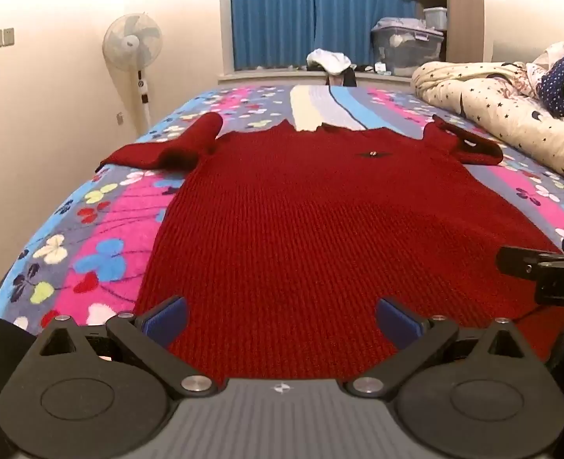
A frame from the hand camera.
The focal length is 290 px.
is the point at (149, 73) further away than 100 centimetres from cam
Answer yes or no. yes
is the point at (297, 38) further away than 100 centimetres from cam
Answer yes or no. yes
is the point at (331, 57) further away than 420 centimetres from cam
Answer yes or no. no
is the point at (294, 99) further away than 200 centimetres from cam
Answer yes or no. no
is the point at (89, 72) further away than 100 centimetres from cam
Answer yes or no. yes
is the point at (362, 381) further away than 10 centimetres from cam
Answer yes or no. no
